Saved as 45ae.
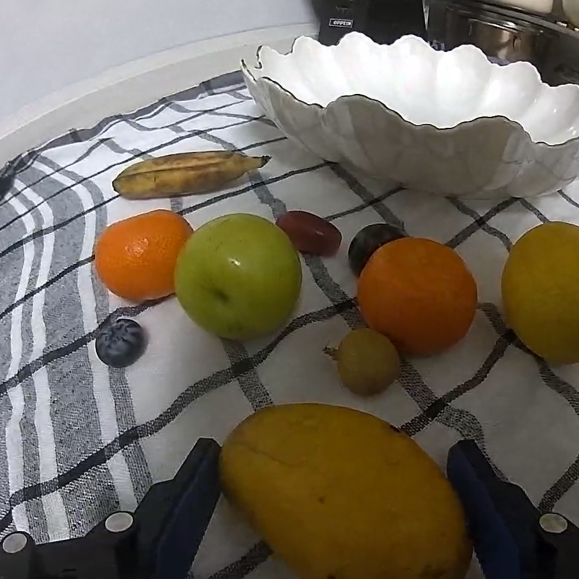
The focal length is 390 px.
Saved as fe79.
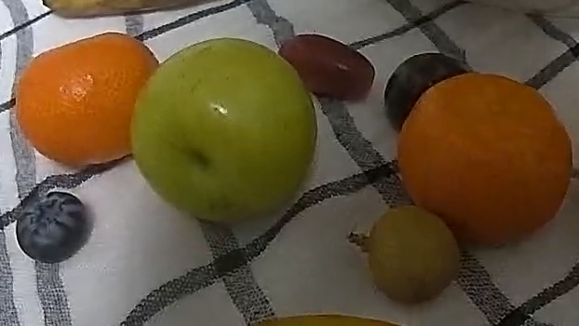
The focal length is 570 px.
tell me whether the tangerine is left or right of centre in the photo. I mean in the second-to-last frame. left
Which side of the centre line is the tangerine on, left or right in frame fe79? left
